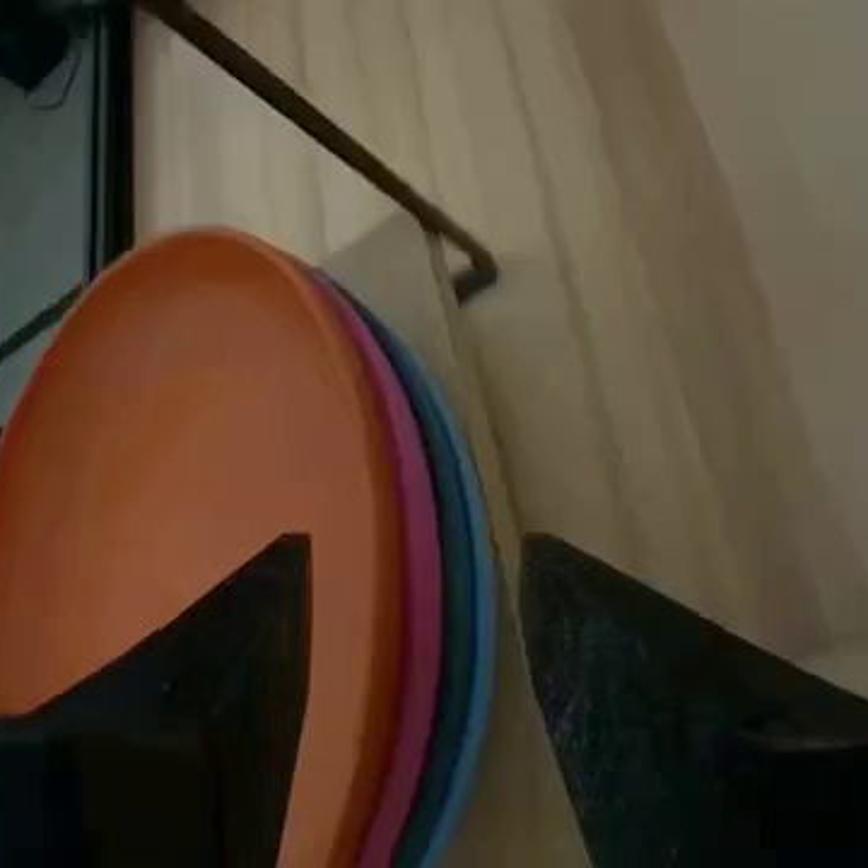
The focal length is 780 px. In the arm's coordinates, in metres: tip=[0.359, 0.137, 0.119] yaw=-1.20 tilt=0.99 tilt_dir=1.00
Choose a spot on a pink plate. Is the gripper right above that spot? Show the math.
Pink plate: pixel (418, 507)
Where the gripper would land: (729, 656)
Gap right in the image ≈ -0.021 m
Gap up in the image ≈ 0.021 m
Image right, in the arm's axes = (cos(yaw), sin(yaw)) = (cos(-1.20), sin(-1.20)) = (0.362, -0.932)
Image up, in the arm's axes = (-sin(yaw), cos(yaw)) = (0.932, 0.362)
Move = gap right × image right + gap up × image up = -0.021 × (0.362, -0.932) + 0.021 × (0.932, 0.362) = (0.012, 0.027) m
Target = tip + move = (0.359, 0.137) + (0.012, 0.027) = (0.371, 0.164) m
Distance to move = √(0.012² + 0.027²) = 0.030 m
Lined up (within 0.02 m)? 0.030 ≥ 0.02, so no
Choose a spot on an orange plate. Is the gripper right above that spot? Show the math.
Orange plate: pixel (194, 442)
Where the gripper would land: (729, 656)
Gap right in the image ≈ -0.117 m
Gap up in the image ≈ 0.065 m
Image right, in the arm's axes = (cos(yaw), sin(yaw)) = (cos(-1.20), sin(-1.20)) = (0.362, -0.932)
Image up, in the arm's axes = (-sin(yaw), cos(yaw)) = (0.932, 0.362)
Move = gap right × image right + gap up × image up = -0.117 × (0.362, -0.932) + 0.065 × (0.932, 0.362) = (0.018, 0.133) m
Target = tip + move = (0.359, 0.137) + (0.018, 0.133) = (0.377, 0.270) m
Distance to move = √(0.018² + 0.133²) = 0.134 m
Lined up (within 0.02 m)? 0.134 ≥ 0.02, so no
